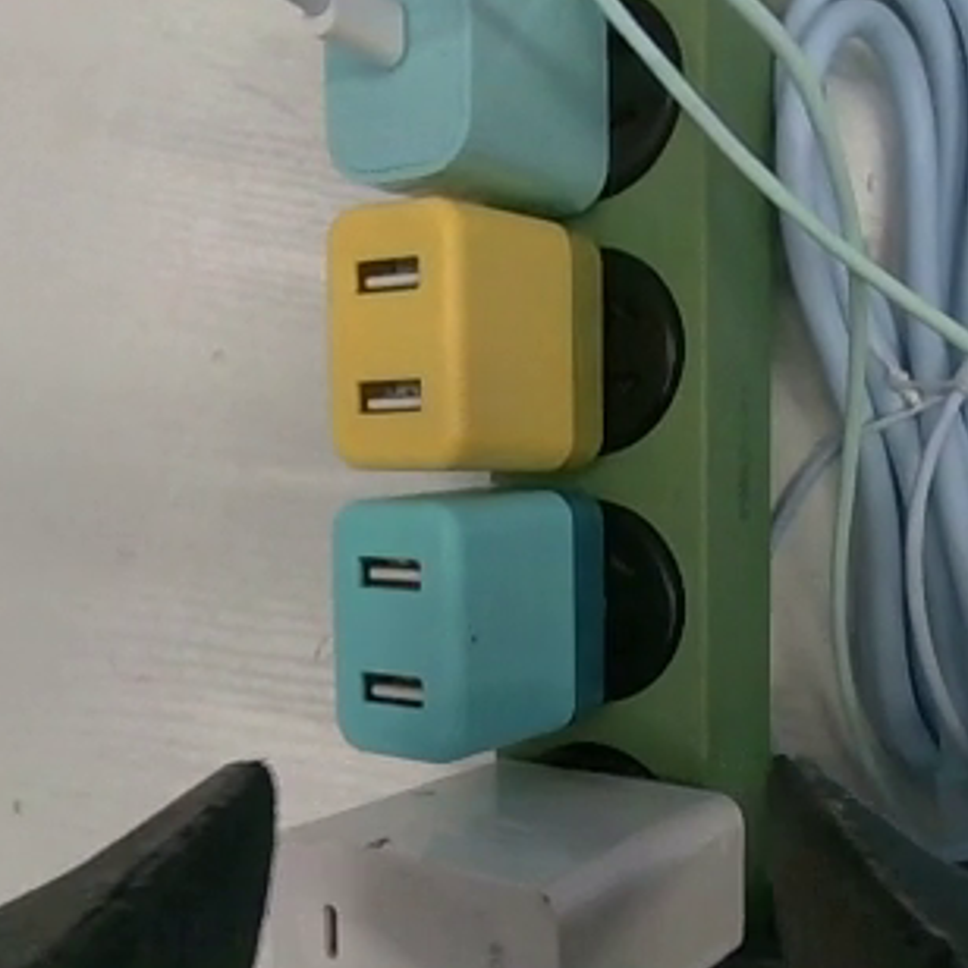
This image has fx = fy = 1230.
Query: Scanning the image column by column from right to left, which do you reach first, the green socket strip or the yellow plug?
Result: The green socket strip.
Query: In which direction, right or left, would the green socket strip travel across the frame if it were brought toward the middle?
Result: Left.
